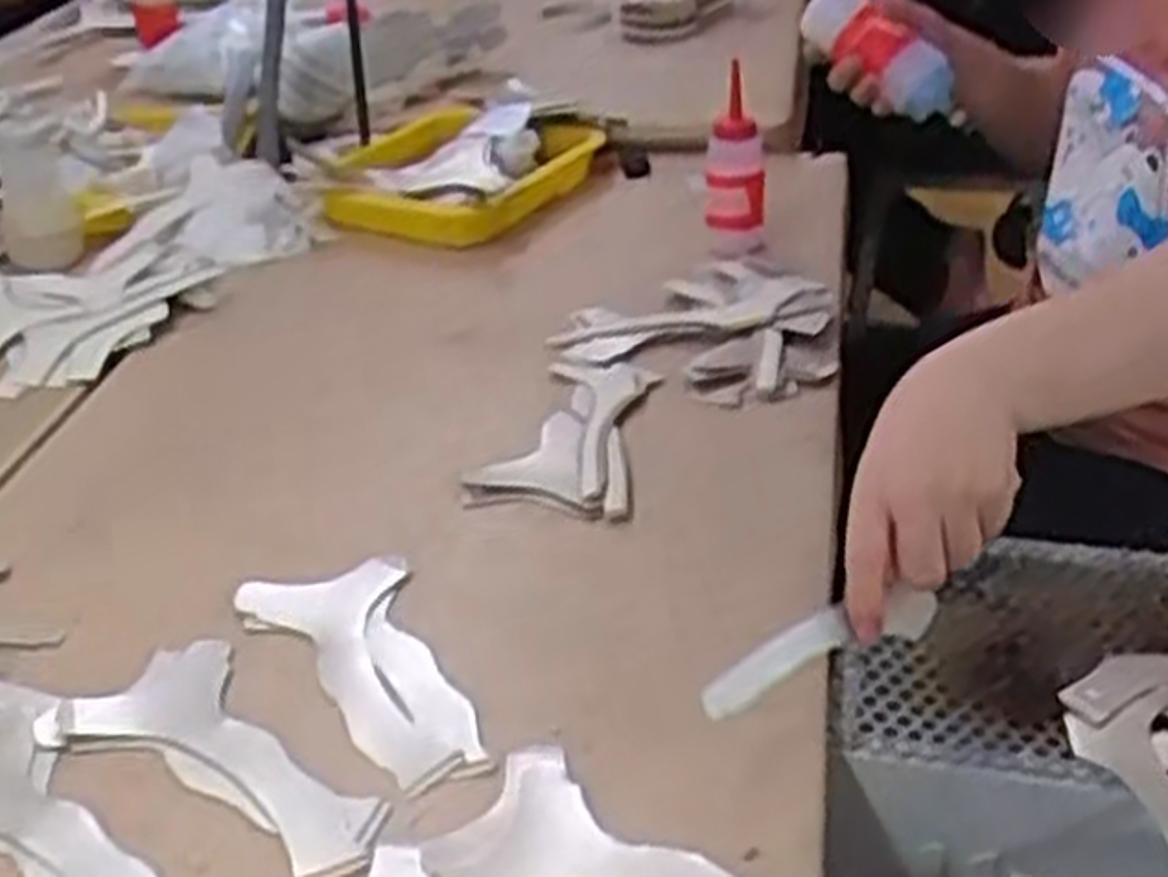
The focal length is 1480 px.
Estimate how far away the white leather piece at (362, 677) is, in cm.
77.4
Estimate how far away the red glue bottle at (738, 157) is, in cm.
118.8
